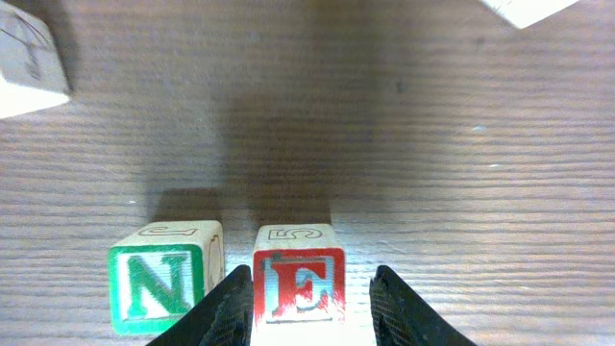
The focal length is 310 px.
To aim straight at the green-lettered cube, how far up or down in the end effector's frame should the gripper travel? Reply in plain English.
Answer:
Moving 0.5 cm up aligns it.
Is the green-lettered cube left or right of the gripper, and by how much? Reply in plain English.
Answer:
Maybe 4.3 cm to the left.
